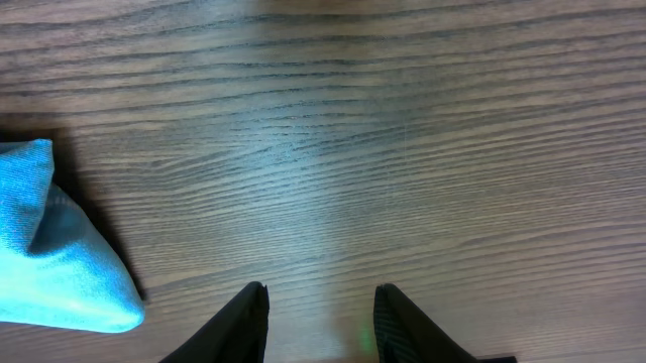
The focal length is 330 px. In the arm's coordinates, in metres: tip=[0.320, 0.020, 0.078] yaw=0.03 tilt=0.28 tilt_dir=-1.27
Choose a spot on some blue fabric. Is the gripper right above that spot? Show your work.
Blue fabric: at (66, 281)
Where the gripper would land: (307, 140)
Error right in the image ≈ -0.136 m
Error up in the image ≈ -0.070 m
Image right, in the arm's axes = (cos(yaw), sin(yaw)) = (cos(0.03), sin(0.03)) = (1.000, 0.030)
Image up, in the arm's axes = (-sin(yaw), cos(yaw)) = (-0.030, 1.000)
Move = error right × image right + error up × image up = -0.136 × (1.000, 0.030) + (-0.070) × (-0.030, 1.000) = (-0.134, -0.074) m
Goal = tip + move = (0.320, 0.020) + (-0.134, -0.074) = (0.186, -0.054) m
Length of the move = √((-0.134)² + (-0.074)²) = 0.153 m
Lined up (within 0.02 m)? 0.153 ≥ 0.02, so no
